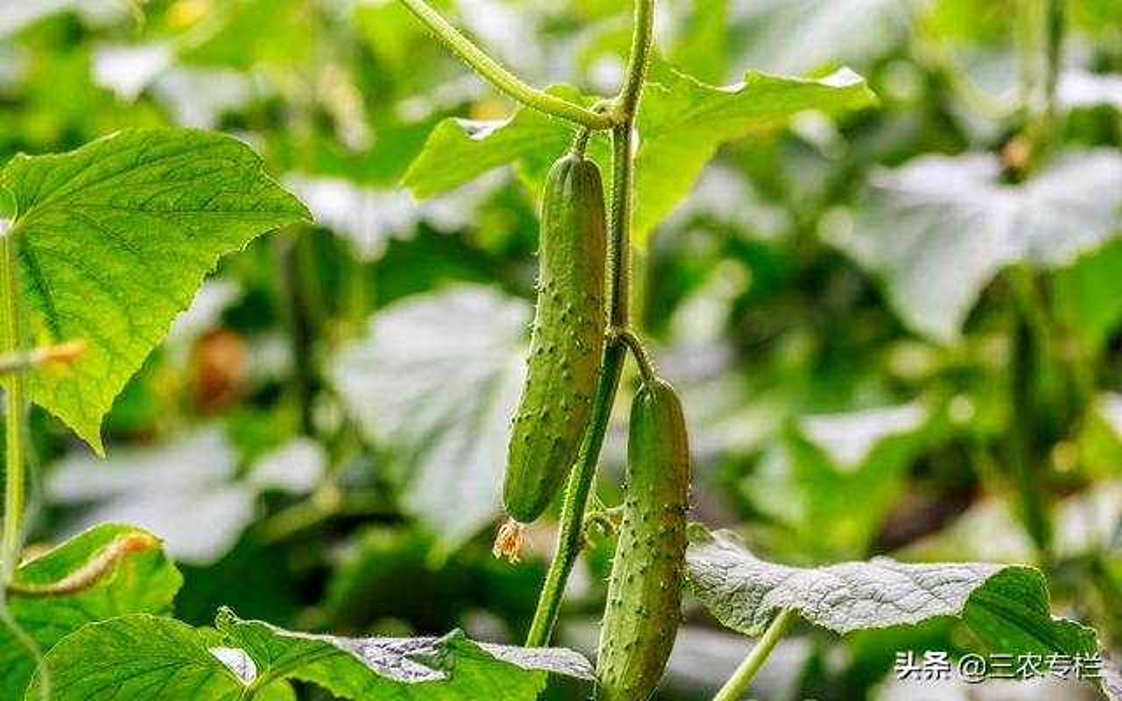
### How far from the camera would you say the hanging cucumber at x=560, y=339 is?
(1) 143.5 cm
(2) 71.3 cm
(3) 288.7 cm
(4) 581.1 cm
2

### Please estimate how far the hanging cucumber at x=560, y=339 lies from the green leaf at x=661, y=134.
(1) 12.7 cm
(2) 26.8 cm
1

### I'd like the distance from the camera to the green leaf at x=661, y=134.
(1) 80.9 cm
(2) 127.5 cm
1

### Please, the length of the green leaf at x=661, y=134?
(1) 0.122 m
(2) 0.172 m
2

